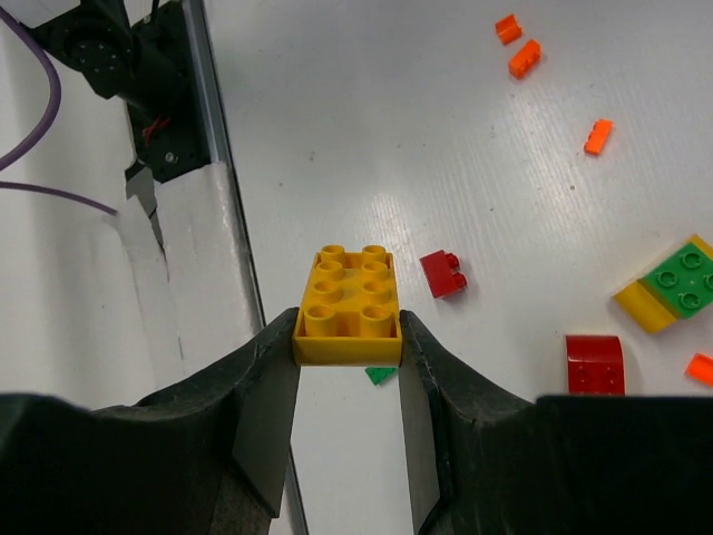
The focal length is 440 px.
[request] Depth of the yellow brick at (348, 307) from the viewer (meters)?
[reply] It's 0.138m away.
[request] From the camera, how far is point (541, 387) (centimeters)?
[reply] That's 31.5cm.
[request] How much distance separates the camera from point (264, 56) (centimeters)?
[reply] Around 43.9cm.
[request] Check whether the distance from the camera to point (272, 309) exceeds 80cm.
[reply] No.
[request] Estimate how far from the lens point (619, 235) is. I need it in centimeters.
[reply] I'd estimate 30.7cm.
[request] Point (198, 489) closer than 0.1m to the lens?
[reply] Yes.
